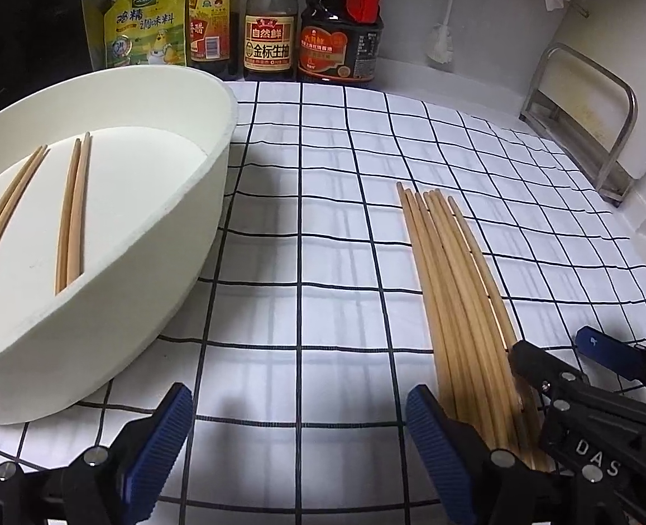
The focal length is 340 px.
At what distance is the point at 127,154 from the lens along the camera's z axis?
221 millimetres

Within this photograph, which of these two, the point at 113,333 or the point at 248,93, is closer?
the point at 113,333

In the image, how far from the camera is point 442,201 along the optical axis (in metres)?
0.26

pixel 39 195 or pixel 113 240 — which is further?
pixel 39 195

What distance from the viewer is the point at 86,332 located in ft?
0.29

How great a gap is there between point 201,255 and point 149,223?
0.06 metres

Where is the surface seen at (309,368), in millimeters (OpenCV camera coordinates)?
(-6, 50, 156)

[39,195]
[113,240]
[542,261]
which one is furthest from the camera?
[542,261]

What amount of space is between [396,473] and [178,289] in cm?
12.5

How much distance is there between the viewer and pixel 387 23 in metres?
0.40

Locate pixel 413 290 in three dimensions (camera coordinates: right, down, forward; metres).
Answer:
(0.053, 0.016, 0.197)

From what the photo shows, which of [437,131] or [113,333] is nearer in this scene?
[113,333]

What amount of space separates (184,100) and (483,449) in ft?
0.86

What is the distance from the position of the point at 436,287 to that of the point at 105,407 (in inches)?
7.50

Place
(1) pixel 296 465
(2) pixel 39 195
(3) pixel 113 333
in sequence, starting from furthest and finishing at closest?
(2) pixel 39 195, (1) pixel 296 465, (3) pixel 113 333

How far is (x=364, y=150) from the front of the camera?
0.972ft

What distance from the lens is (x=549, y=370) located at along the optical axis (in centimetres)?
13.0

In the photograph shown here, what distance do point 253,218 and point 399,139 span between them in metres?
0.19

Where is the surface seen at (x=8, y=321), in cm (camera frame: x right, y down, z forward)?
(-16.3, 2.6, 11.9)

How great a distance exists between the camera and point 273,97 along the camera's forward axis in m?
0.33

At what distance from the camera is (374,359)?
0.536 feet

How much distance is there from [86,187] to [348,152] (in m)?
0.21

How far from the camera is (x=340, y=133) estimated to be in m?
0.32
